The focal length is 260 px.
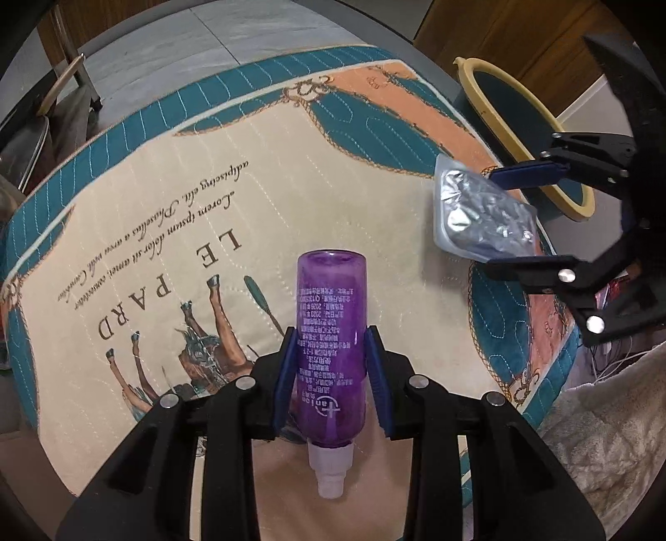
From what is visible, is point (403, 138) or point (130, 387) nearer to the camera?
point (130, 387)

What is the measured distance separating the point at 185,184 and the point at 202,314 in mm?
83

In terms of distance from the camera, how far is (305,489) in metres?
0.11

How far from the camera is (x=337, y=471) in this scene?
9.6 cm

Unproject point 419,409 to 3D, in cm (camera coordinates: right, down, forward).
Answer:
(2.8, 4.2, 6.8)

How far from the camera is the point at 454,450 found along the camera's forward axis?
1.83 inches

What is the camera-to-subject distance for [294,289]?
5.40 inches

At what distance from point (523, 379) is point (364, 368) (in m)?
0.14

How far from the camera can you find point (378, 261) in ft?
0.49

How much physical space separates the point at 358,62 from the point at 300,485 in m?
0.34

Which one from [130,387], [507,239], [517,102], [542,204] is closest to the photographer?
[130,387]

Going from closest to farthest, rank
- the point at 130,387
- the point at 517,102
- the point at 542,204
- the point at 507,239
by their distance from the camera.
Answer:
the point at 130,387, the point at 507,239, the point at 542,204, the point at 517,102

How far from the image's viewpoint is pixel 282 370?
0.09m

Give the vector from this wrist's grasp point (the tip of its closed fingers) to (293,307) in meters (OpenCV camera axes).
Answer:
(-0.019, -0.017, 0.004)

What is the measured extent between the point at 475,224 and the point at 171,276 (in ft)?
0.57

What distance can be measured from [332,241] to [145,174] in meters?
0.14

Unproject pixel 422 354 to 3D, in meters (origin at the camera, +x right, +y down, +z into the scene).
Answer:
(0.054, 0.047, 0.138)

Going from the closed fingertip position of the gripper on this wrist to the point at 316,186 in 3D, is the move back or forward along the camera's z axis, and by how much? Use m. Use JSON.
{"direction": "forward", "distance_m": 0.023}

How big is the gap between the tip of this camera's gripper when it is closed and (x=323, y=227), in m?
0.07

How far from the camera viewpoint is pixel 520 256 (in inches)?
5.06

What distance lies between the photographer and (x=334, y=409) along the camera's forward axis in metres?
0.10

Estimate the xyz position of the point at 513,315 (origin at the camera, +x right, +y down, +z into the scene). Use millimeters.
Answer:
(139, 31, 155)

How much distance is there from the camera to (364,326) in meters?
0.11

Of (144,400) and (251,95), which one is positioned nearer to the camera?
(144,400)

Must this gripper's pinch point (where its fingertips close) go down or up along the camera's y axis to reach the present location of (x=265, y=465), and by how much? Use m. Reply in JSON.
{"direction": "down", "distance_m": 0.070}

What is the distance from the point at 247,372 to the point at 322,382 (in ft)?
0.15

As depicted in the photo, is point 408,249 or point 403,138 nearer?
point 408,249
